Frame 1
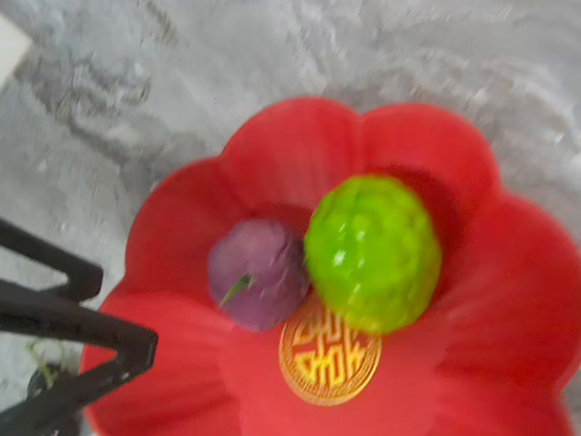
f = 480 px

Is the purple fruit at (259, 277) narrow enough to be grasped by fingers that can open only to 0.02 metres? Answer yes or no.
no

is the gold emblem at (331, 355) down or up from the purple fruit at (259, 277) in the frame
down

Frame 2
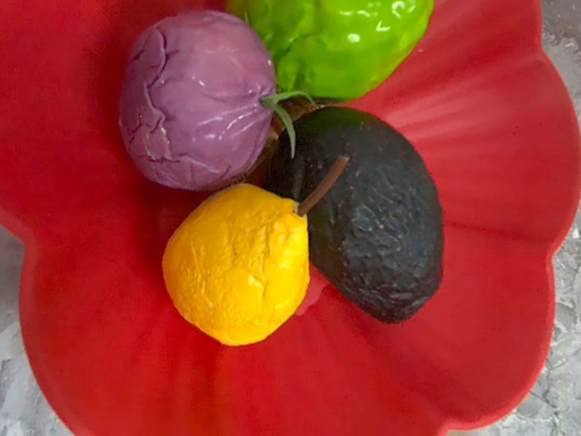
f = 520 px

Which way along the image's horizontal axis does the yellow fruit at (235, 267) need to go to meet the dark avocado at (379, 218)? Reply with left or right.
right

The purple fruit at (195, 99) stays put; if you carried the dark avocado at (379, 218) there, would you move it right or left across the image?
left

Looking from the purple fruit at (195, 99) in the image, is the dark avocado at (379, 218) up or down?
down

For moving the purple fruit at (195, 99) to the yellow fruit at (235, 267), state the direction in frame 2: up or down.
down

